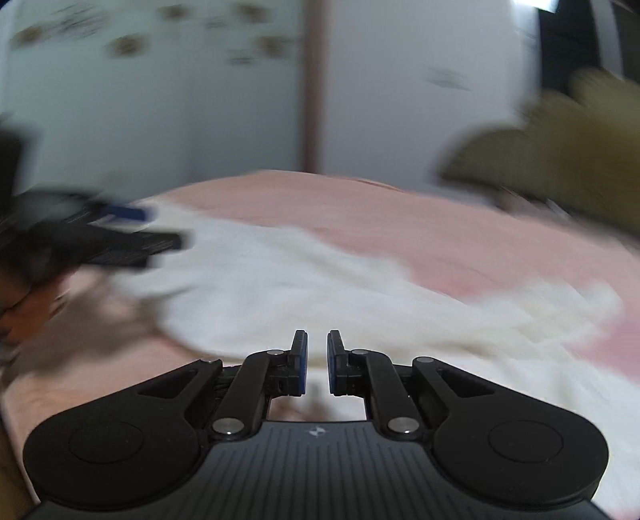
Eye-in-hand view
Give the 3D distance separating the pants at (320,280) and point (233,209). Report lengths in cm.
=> 32.5 cm.
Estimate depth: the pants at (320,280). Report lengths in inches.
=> 11.6 in.
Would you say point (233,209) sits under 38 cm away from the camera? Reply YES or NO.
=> NO.
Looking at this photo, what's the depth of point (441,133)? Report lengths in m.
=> 1.335 m.
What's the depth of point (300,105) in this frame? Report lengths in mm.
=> 1616 mm.
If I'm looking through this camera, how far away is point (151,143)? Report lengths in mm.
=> 927 mm.
